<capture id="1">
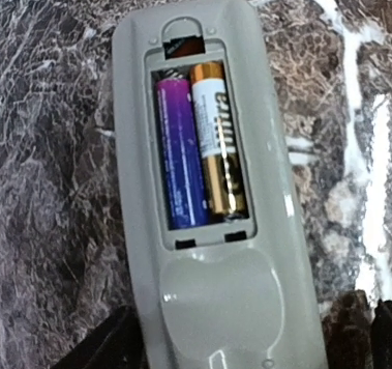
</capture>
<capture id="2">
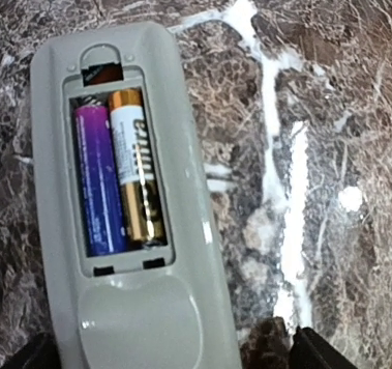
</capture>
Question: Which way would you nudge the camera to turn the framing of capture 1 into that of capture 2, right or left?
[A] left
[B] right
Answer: B

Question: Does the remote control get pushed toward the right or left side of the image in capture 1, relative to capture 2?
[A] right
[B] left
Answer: A

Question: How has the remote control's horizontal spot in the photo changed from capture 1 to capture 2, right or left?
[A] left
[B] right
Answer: A

